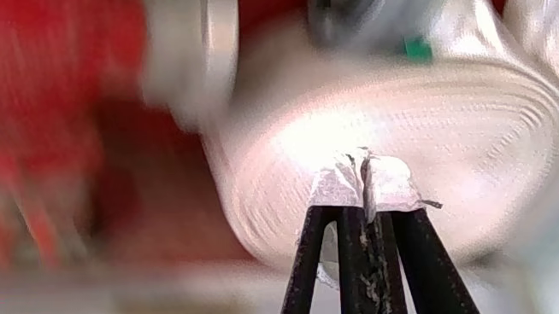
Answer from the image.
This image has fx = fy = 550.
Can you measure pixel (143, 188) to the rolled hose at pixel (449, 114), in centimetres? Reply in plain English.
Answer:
That's roughly 24.2 cm.
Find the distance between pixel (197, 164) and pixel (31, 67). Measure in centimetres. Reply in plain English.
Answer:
~23.2 cm
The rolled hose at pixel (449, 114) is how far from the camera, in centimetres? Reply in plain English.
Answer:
37.4 cm or so.
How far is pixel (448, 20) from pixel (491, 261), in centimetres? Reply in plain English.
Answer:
My estimate is 23.0 cm.
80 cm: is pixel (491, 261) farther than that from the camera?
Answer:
No
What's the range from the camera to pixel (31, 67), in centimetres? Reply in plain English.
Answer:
Estimated at 26.0 cm.
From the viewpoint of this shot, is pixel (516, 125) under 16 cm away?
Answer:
No
